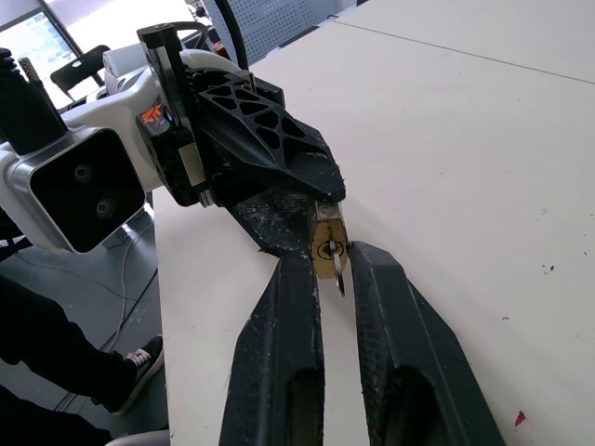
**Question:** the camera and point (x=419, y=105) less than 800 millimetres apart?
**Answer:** Yes.

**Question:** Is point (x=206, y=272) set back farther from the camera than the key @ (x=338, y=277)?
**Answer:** Yes.

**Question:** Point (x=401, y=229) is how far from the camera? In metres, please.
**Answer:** 0.247 metres.

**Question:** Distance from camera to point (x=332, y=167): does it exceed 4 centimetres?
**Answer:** Yes.

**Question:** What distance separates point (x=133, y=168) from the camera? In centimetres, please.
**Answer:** 15.7 centimetres.

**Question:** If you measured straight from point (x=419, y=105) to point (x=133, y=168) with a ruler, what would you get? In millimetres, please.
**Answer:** 287 millimetres.

